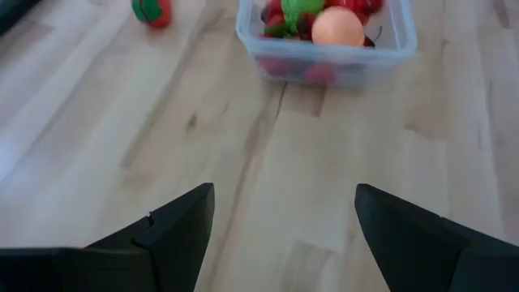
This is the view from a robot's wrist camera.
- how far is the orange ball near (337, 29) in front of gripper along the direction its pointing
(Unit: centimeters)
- 18.8 centimeters
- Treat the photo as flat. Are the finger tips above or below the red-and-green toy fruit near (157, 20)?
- below
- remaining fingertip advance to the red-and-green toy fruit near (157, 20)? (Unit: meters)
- 0.263 meters
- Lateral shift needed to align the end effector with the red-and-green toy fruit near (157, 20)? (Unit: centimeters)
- left by 14.1 centimeters
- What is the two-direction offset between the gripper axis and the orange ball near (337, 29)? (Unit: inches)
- right by 2.5 inches, then up by 3.1 inches
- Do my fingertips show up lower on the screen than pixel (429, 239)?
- no
